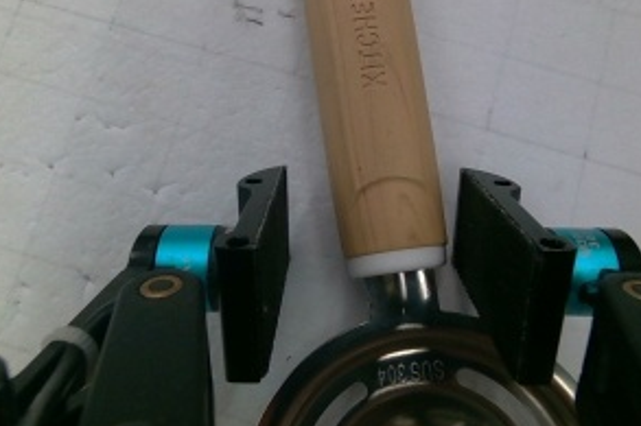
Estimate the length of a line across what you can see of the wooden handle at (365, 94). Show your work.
Real size ≈ 2.2 cm
Edge pixels: (320, 102), (423, 85)
Apparent size = sqrt((423 - 320)^2 + (102 - 85)^2) = 104 px
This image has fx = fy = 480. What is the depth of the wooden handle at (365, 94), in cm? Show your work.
Depth = focal length * real size / apparent size = 480 * 2.2 / 104 = 10.2 cm
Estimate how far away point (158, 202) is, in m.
0.11
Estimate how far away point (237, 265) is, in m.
0.07
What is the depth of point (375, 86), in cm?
9.5
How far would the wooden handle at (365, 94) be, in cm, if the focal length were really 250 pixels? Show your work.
Depth = focal length * real size / apparent size = 250 * 2.2 / 104 = 5.3 cm
